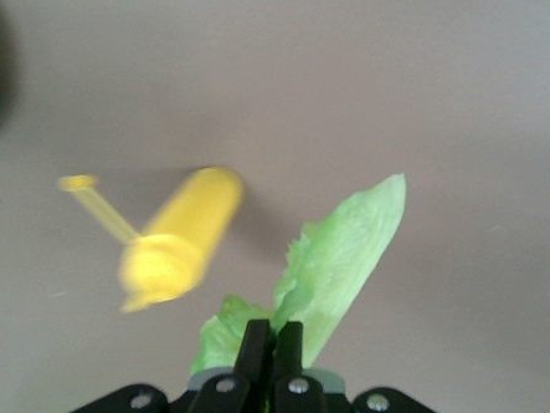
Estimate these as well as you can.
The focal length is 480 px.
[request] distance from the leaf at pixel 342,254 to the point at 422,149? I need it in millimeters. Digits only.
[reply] 248
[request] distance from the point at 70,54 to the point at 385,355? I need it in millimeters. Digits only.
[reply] 418
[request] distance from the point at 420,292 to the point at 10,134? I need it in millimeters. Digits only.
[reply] 419
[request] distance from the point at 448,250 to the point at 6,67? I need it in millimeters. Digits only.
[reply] 435
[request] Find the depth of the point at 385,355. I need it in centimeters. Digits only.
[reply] 50.3
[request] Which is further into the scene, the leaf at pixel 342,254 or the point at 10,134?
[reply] point at 10,134
